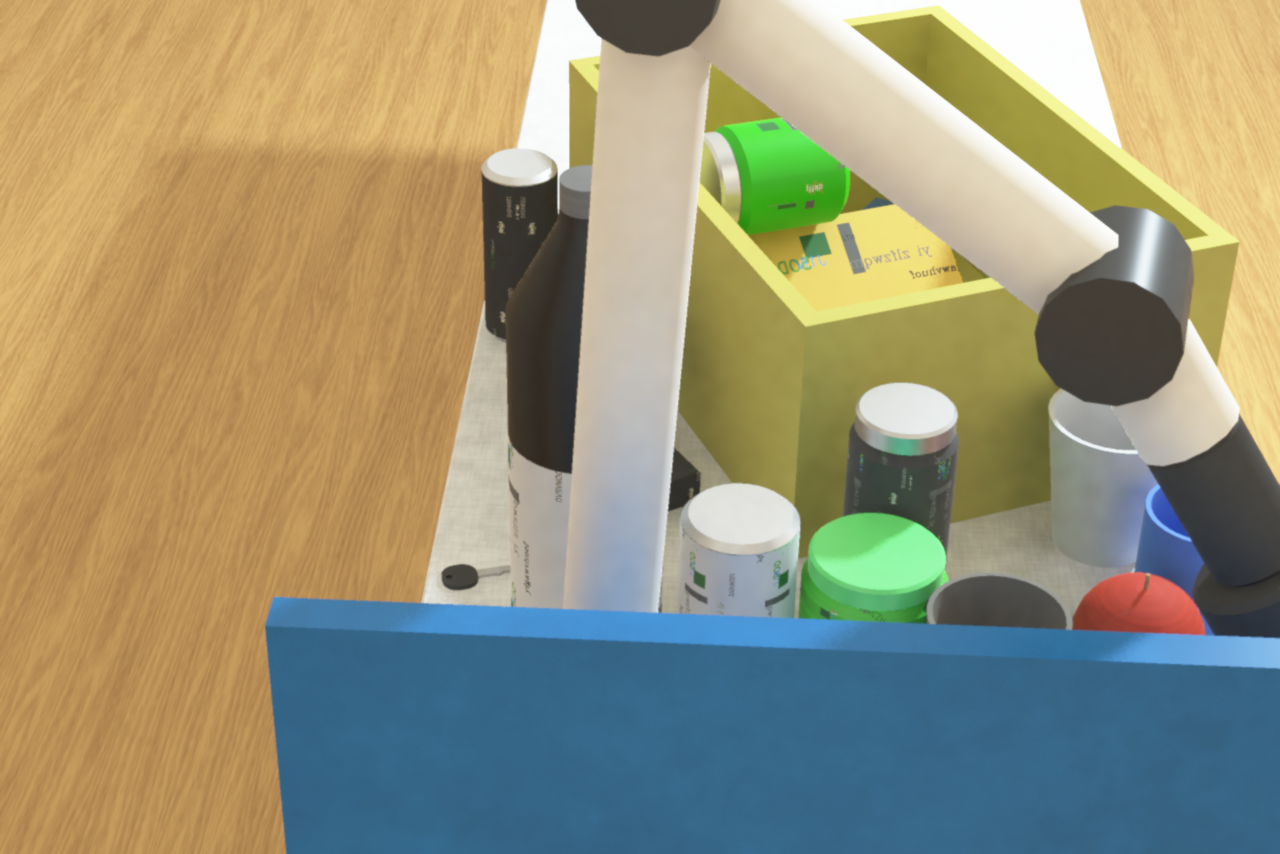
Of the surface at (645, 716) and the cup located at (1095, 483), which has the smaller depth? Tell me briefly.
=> Closer: the surface at (645, 716)
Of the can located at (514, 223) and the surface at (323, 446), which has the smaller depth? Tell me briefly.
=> Closer: the can located at (514, 223)
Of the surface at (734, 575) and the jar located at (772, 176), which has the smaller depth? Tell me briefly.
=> Closer: the surface at (734, 575)
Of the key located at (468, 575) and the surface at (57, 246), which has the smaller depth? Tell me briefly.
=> Closer: the key located at (468, 575)
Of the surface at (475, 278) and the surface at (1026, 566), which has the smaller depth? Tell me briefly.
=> Closer: the surface at (1026, 566)
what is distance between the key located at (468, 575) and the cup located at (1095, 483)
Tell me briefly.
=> Estimated: 1.3 feet.
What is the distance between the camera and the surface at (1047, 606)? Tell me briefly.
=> About 4.1 feet from the camera.
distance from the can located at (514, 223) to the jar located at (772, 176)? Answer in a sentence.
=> That's roughly 0.6 feet.
